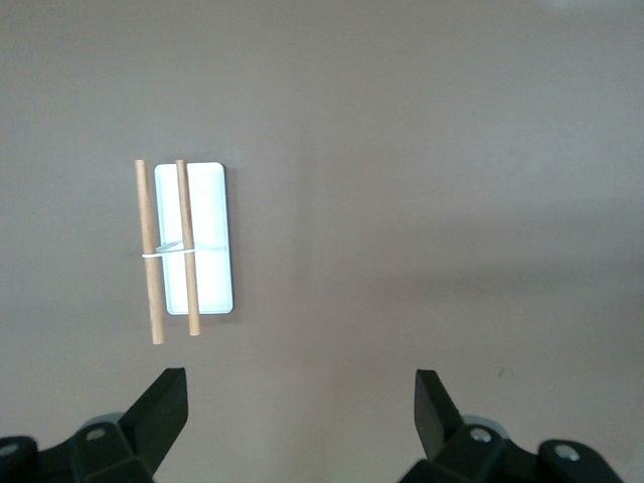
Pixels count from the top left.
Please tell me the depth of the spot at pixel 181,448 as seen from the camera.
67.4cm
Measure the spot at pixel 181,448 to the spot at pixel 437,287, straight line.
52.0cm
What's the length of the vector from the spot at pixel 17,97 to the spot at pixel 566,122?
85.2cm
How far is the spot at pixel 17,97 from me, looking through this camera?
59.5cm
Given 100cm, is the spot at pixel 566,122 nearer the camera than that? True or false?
true
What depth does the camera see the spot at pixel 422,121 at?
60.6cm
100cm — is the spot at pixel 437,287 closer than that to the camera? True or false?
true
